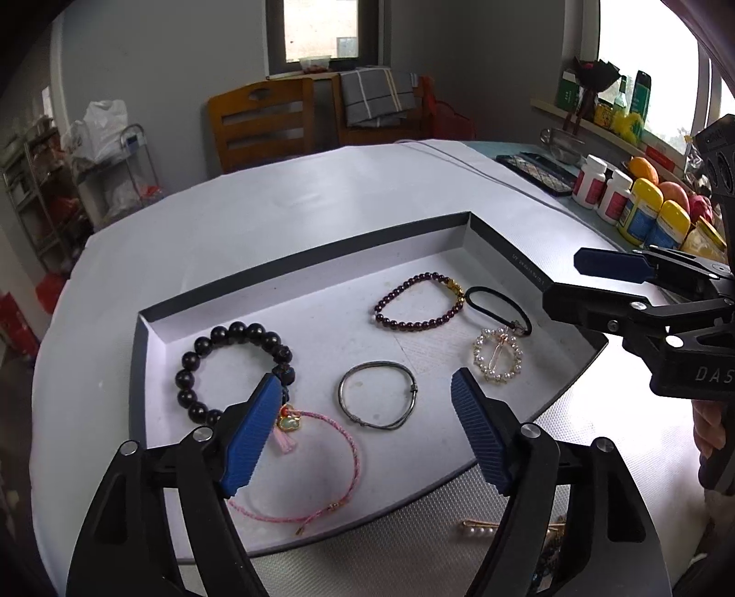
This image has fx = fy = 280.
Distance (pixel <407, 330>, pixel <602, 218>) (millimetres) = 446
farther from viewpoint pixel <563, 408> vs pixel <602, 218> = pixel <602, 218>
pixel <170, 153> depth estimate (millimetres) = 816
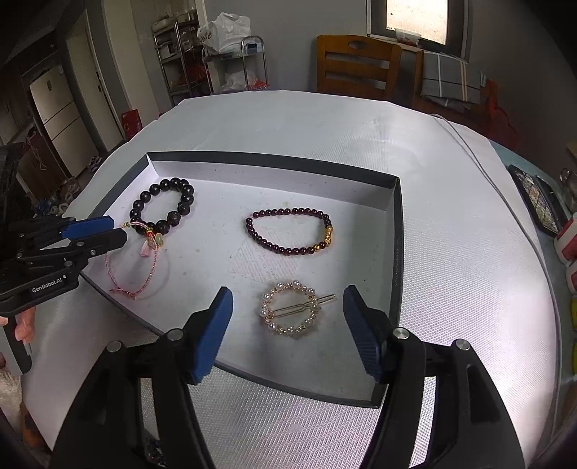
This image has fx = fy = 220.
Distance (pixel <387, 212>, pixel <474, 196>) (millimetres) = 152
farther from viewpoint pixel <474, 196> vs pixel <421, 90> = pixel <421, 90>
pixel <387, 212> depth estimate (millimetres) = 186
